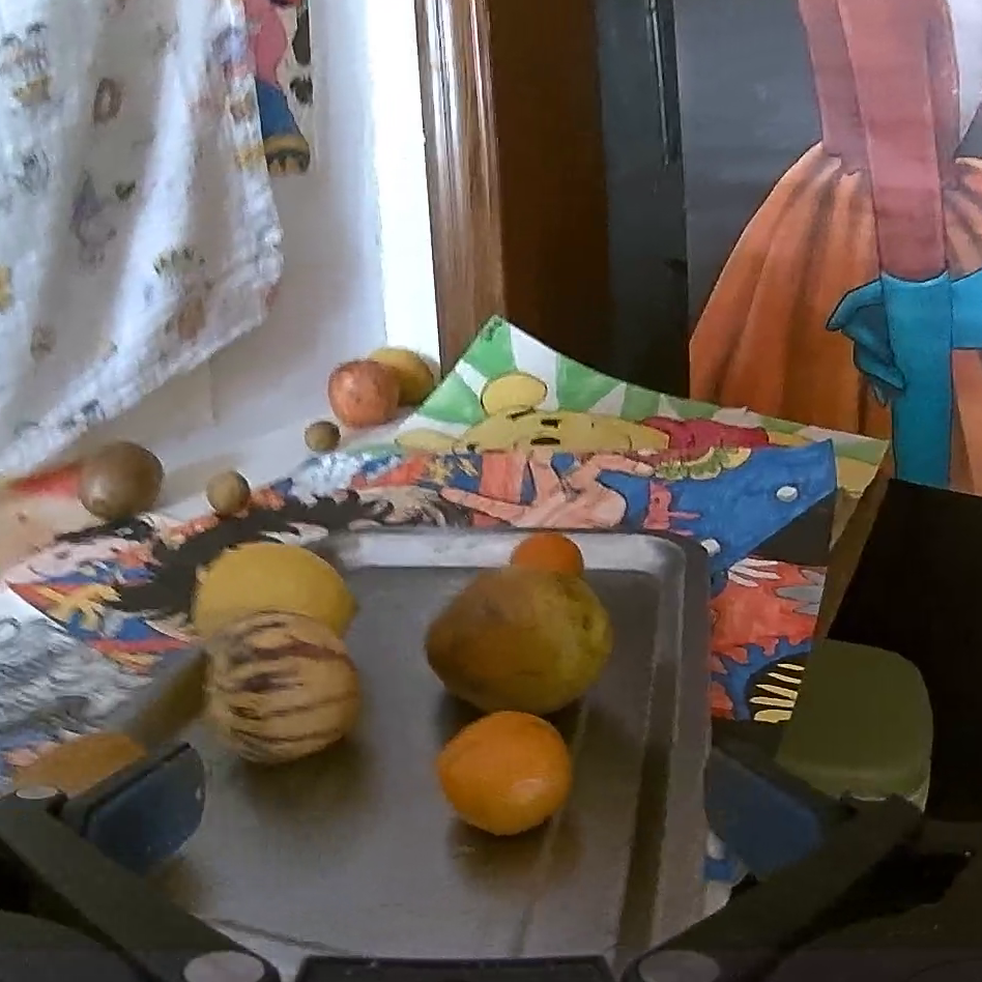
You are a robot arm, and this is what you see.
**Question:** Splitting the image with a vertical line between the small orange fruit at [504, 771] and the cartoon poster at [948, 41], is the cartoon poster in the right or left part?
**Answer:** right

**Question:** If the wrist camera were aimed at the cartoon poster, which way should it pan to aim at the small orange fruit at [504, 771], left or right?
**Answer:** left

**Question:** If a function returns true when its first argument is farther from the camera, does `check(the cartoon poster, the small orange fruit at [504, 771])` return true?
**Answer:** yes

